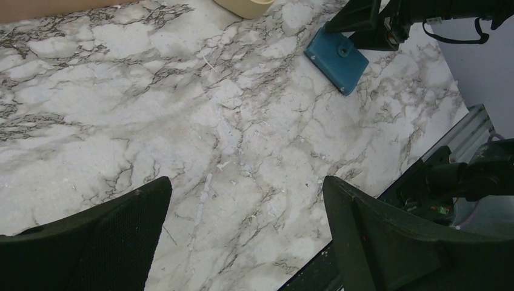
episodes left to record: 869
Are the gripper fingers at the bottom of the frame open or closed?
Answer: They're open, with a wide gap between them.
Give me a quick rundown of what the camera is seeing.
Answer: A marbled white and grey surface fills most of the view, with two dark gripper fingers at the bottom. Near the top right, a black gripper-like tool is at a flat teal item, and part of a pale yellow round object shows at the top edge. There's also a strip of brown at the top left and dark equipment along the right side.
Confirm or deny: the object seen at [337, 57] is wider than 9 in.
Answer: Nope
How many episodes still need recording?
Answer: 869 episodes
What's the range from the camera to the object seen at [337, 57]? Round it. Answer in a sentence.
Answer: I'd estimate 17 in.
